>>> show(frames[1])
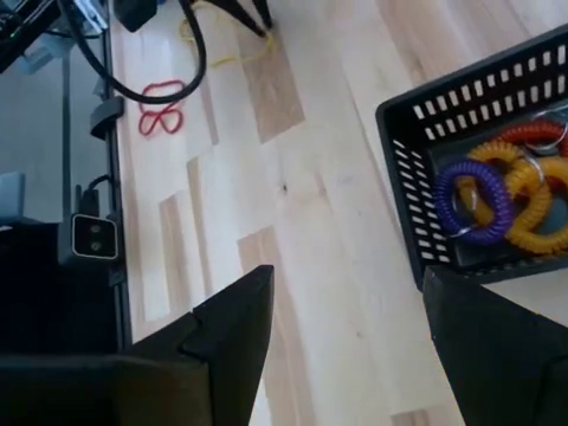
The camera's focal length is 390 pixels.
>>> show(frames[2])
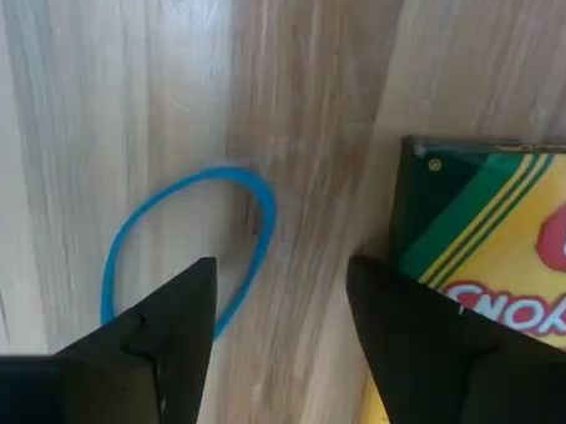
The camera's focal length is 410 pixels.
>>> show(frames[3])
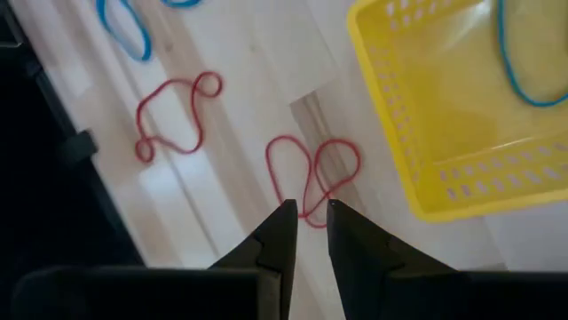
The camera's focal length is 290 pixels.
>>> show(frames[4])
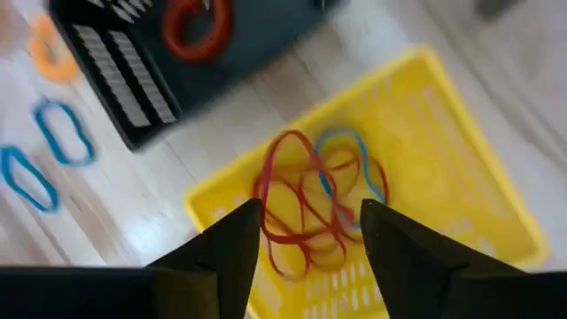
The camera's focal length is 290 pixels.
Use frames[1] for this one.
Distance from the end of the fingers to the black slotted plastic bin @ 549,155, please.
17.6 cm
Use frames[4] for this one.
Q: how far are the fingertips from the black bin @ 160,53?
18.4 cm
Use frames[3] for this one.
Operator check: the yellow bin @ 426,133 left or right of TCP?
right
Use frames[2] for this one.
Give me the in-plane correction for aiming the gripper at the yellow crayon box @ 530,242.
right: 5.1 cm and up: 1.7 cm
